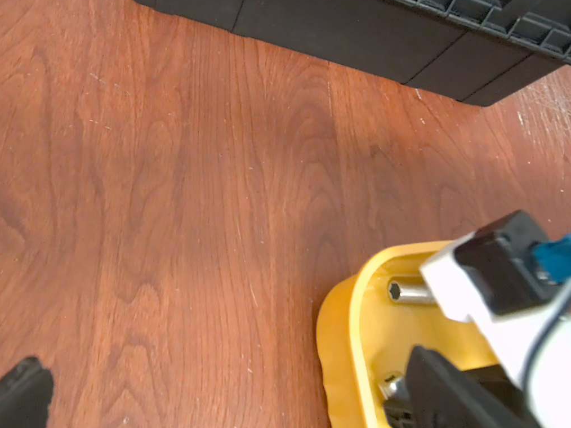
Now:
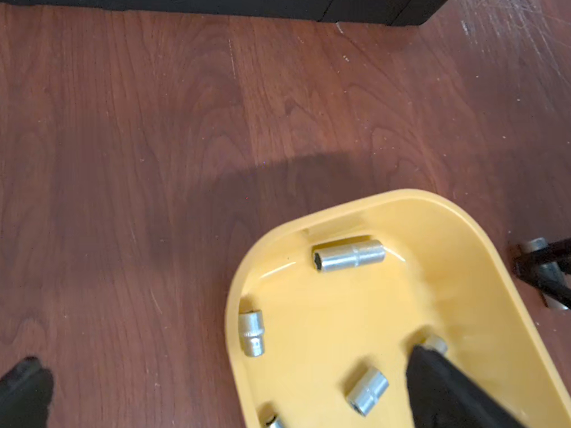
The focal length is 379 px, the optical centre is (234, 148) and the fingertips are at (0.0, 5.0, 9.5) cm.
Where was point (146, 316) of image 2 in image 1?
[244, 306]
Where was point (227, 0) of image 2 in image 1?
[336, 48]
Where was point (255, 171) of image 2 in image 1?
[343, 200]
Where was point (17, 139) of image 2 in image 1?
[150, 125]
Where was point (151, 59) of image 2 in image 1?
[264, 83]
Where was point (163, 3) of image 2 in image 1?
[281, 38]
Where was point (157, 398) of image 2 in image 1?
[248, 383]
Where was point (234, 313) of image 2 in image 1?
[356, 312]
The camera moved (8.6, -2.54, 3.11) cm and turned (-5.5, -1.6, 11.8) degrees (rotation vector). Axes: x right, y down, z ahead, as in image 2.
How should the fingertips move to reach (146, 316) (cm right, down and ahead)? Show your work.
Same point in image 1: (244, 306)
Lens distortion: small
Without the rotation = (244, 306) rotated by (5.5, 1.6, -11.8) degrees = (281, 259)
Shift in x = 281 − 146 = 135 px
Pixels from centre = 281 − 234 = 47 px
Depth = (focal length × move right − pixels from centre × move ahead) / shift = (379 × 8.6 − 47 × 3.11) / 135 = (3259.4 − 146.17) / 135 = 3113.23 / 135 = 23.1 cm
Right of the camera ≈ -5.3 cm
Down from the camera ≈ 9.5 cm
From the fingertips = (right, down, depth) − fingertips = (-5.3, 9.5, 23.1) − (0.0, 5.0, 9.5) = (-5.3, 4.5, 13.6) cm
Between the fingers? no
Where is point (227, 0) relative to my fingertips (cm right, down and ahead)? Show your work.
Same point in image 1: (336, 48)
Lens distortion: small
Without the rotation = (336, 48) rotated by (5.5, 1.6, -11.8) degrees = (324, -14)
Shift in x = 324 − 227 = 97 px
Pixels from centre = 324 − 234 = 90 px
Depth = (focal length × move right − pixels from centre × move ahead) / shift = (379 × 8.6 − 90 × 3.11) / 97 = (3259.4 − 279.9) / 97 = 2979.5 / 97 = 30.7 cm
Right of the camera ≈ -0.6 cm
Down from the camera ≈ -11.2 cm
From the fingertips = (right, down, depth) − fingertips = (-0.6, -11.2, 30.7) − (0.0, 5.0, 9.5) = (-0.6, -16.2, 21.2) cm
Between the fingers? no
